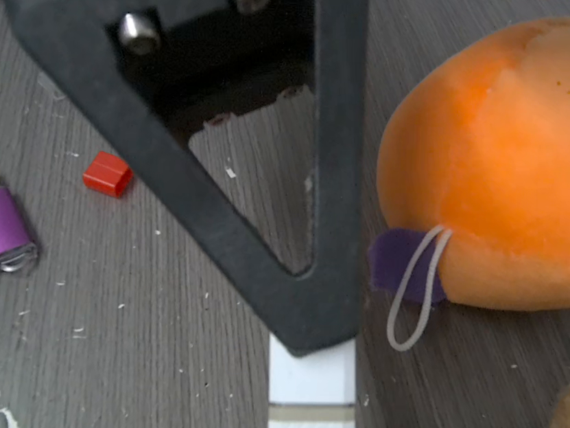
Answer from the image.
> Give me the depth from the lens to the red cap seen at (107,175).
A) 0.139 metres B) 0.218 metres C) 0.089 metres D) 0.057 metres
B) 0.218 metres
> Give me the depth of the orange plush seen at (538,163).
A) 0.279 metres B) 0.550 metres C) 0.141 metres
C) 0.141 metres
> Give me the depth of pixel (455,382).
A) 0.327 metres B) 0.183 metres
B) 0.183 metres
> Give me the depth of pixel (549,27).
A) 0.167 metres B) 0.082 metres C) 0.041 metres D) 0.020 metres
A) 0.167 metres
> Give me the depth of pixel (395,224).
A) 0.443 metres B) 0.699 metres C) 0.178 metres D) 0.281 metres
C) 0.178 metres
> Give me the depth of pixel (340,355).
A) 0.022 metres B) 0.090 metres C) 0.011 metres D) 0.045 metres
B) 0.090 metres
